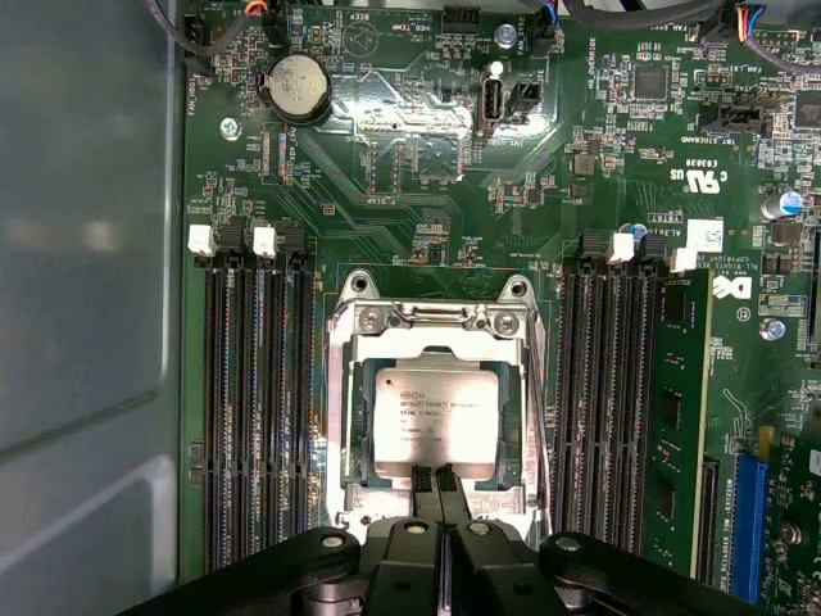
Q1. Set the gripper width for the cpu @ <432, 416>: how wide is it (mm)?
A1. about 44 mm

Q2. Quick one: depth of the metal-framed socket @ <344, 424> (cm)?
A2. about 18 cm

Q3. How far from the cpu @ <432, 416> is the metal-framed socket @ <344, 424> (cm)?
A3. about 3 cm

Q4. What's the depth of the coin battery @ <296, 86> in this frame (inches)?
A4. about 7 in

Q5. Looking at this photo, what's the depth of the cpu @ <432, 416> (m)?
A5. about 0.18 m

